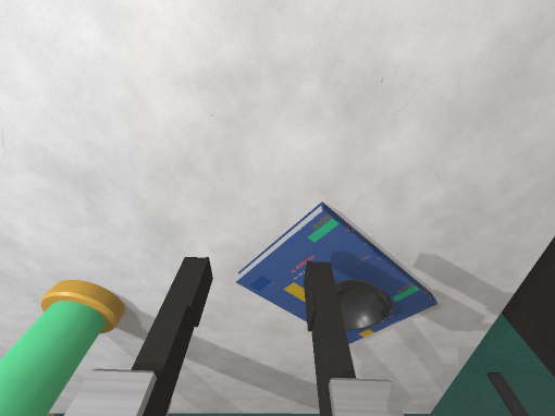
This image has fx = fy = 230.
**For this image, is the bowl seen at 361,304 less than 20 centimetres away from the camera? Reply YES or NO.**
NO

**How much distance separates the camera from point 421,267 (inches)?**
Estimated at 9.9 inches.

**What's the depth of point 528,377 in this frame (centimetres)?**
Depth: 170.4 centimetres.

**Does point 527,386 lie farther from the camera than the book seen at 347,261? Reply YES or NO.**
YES

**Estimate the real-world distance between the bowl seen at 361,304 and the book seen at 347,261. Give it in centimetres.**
I get 6.6 centimetres.

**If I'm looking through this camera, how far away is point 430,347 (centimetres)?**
34.3 centimetres, roughly.

